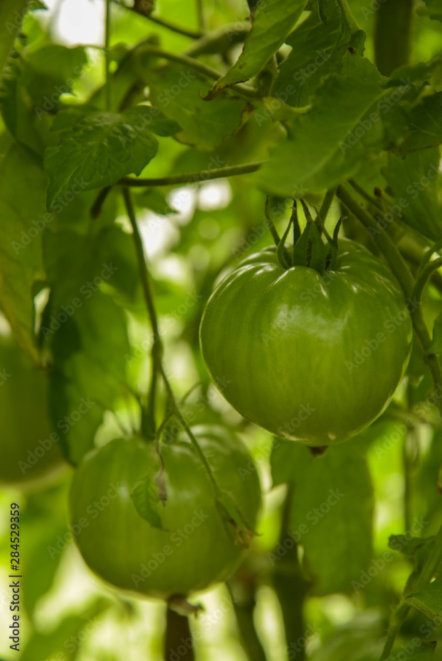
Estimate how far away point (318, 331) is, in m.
1.05
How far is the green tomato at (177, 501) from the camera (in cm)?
114.3
